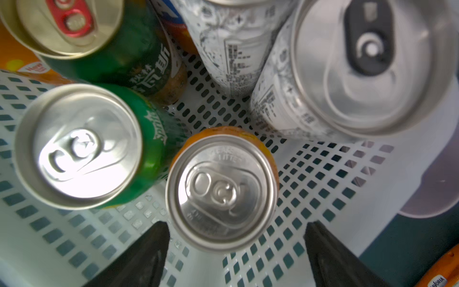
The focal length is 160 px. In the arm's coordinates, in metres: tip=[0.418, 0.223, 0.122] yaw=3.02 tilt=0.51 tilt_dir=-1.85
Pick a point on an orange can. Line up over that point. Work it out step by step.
Orange can: at (221, 191)
Going straight down, the gripper lands at: (233, 223)
Offset right in the picture ≈ -0.009 m
Offset up in the picture ≈ 0.020 m
Picture right, in the arm's axes = (cos(yaw), sin(yaw)) = (cos(3.02), sin(3.02)) = (-0.993, 0.121)
Picture up, in the arm's axes = (-sin(yaw), cos(yaw)) = (-0.121, -0.993)
Move = offset right * picture right + offset up * picture up = -0.009 * (-0.993, 0.121) + 0.020 * (-0.121, -0.993) = (0.007, -0.021) m
Target = tip + move = (0.418, 0.223) + (0.007, -0.021) = (0.425, 0.202) m
Distance to move = sqrt(0.007^2 + (-0.021)^2) = 0.022 m
Already lined up (within 0.02 m)? 0.022 >= 0.02, so no
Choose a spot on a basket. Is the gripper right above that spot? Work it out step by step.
Basket: at (322, 174)
Going straight down, the gripper lands at: (233, 223)
Offset right in the picture ≈ 0.086 m
Offset up in the picture ≈ 0.025 m
Picture right, in the arm's axes = (cos(yaw), sin(yaw)) = (cos(3.02), sin(3.02)) = (-0.993, 0.121)
Picture up, in the arm's axes = (-sin(yaw), cos(yaw)) = (-0.121, -0.993)
Move = offset right * picture right + offset up * picture up = 0.086 * (-0.993, 0.121) + 0.025 * (-0.121, -0.993) = (-0.088, -0.014) m
Target = tip + move = (0.418, 0.223) + (-0.088, -0.014) = (0.330, 0.209) m
Distance to move = sqrt((-0.088)^2 + (-0.014)^2) = 0.089 m
Lined up (within 0.02 m)? 0.089 >= 0.02, so no
